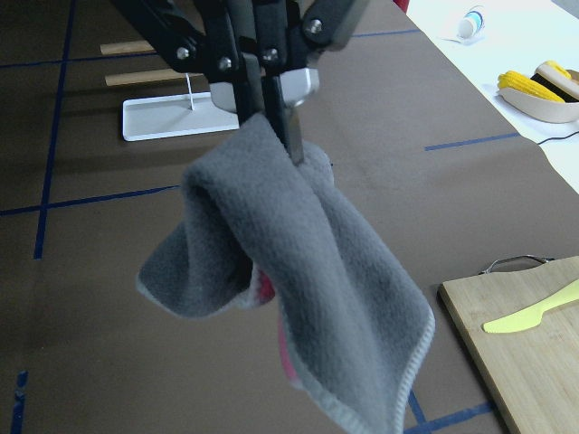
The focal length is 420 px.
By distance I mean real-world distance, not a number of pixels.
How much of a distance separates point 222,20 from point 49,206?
527 millimetres

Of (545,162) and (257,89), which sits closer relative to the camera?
(257,89)

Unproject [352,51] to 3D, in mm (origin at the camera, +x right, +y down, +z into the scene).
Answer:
(137, -362, 926)

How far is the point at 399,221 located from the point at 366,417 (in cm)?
48.3

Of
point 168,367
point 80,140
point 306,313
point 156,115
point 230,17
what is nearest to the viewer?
point 306,313

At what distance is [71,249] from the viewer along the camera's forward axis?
0.55 meters

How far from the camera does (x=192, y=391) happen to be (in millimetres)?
441

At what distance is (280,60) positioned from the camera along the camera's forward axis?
0.582 feet

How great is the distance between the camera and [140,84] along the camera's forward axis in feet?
2.64

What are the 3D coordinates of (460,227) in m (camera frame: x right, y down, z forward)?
(0.247, 0.017, 0.607)

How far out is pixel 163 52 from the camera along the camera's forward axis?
18.5 cm

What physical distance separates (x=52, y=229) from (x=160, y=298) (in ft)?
1.50

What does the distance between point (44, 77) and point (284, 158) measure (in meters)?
0.82

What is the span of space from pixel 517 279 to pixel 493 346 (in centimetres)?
10.8

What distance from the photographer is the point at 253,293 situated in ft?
0.63

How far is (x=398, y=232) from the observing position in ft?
1.95

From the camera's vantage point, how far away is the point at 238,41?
183mm

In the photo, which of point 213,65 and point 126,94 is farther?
point 126,94

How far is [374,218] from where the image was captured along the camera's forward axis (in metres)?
0.61

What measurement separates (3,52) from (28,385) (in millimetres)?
737

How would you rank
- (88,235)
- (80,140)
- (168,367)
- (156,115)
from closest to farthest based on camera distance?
1. (168,367)
2. (88,235)
3. (80,140)
4. (156,115)

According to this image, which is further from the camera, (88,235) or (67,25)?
(67,25)

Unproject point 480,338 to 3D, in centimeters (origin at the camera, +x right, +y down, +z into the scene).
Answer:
(21.8, 14.1, 47.8)
